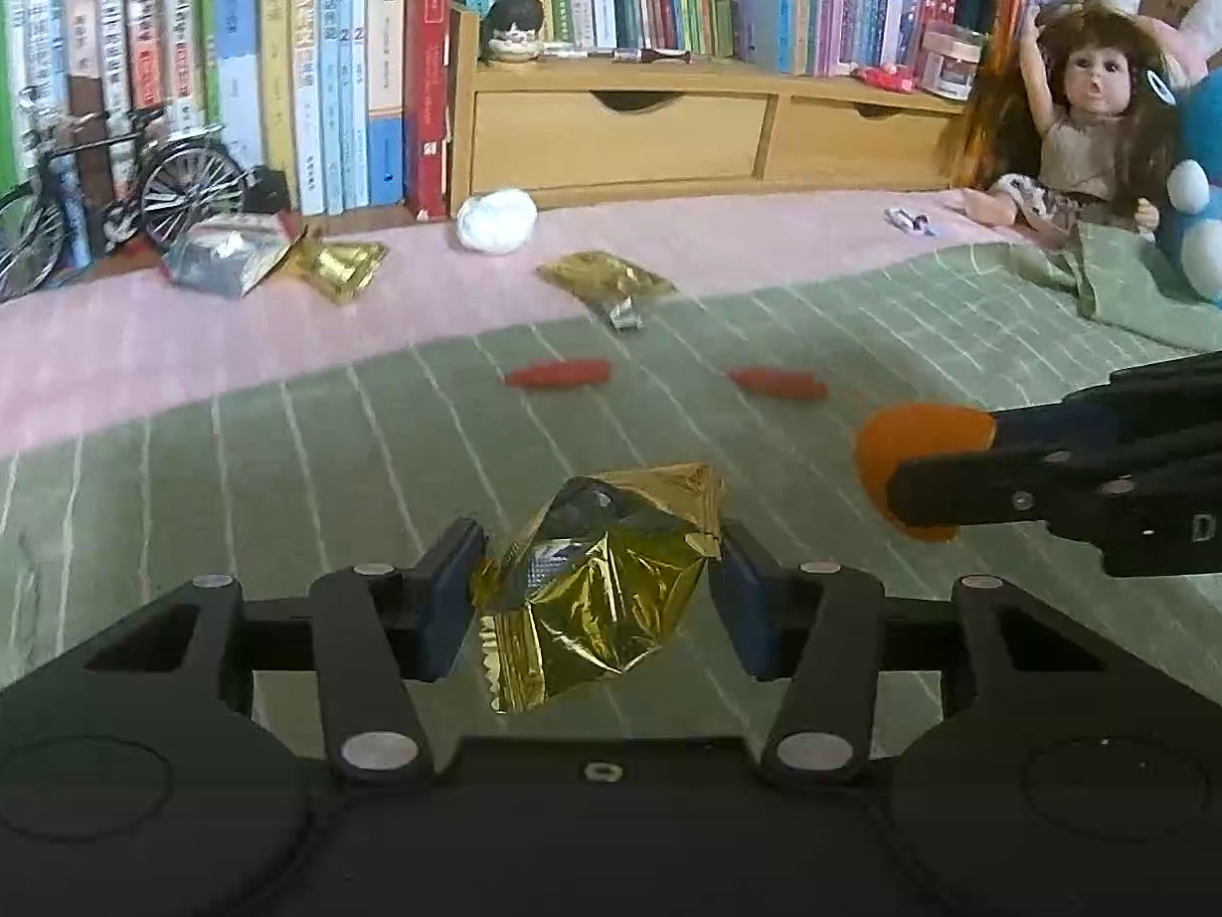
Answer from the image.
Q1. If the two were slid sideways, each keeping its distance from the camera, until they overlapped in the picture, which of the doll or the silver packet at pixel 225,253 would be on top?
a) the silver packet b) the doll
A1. a)

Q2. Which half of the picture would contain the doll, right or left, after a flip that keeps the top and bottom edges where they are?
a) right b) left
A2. b)

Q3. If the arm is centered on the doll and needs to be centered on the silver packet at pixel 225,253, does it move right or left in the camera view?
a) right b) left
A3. b)

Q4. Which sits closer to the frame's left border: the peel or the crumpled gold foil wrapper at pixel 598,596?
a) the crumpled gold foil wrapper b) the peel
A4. a)

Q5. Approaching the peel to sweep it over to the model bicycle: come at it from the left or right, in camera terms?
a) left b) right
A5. b)

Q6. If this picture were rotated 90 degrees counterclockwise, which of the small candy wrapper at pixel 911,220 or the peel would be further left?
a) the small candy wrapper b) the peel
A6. a)

